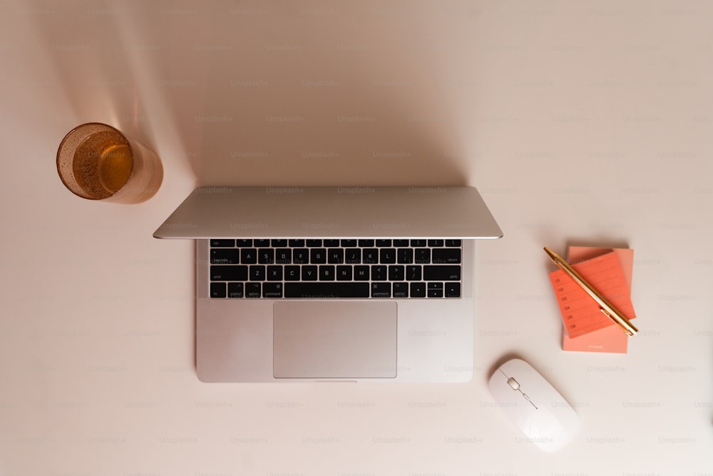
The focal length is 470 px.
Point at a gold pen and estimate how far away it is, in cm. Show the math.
Location: (593, 294)
Edges: (545, 247), (635, 335)
Span in pixels = √((635 - 545)² + (335 - 247)²) = 126 px
Real span ≈ 13.5 cm
Depth = focal length × real span / span in pixels = 470 × 13.5 / 126 = 50.4 cm
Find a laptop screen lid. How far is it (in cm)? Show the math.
Location: (330, 212)
Edges: (153, 235), (487, 212)
Span in pixels = √((487 - 153)² + (235 - 212)²) = 335 px
Real span ≈ 31.5 cm
Depth = focal length × real span / span in pixels = 470 × 31.5 / 335 = 44.2 cm
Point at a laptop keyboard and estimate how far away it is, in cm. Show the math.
Location: (334, 269)
Edges: (209, 269), (460, 269)
Span in pixels = 460 - 209 = 251 px
Real span ≈ 26.5 cm
Depth = focal length × real span / span in pixels = 470 × 26.5 / 251 = 49.6 cm
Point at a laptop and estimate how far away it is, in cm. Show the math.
Location: (333, 280)
Edges: (196, 280), (481, 277)
Span in pixels = √((481 - 196)² + (280 - 277)²) = 285 px
Real span ≈ 30.4 cm
Depth = focal length × real span / span in pixels = 470 × 30.4 / 285 = 50.1 cm
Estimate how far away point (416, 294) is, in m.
0.51
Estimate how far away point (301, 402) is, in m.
0.54
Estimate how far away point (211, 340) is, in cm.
51.6
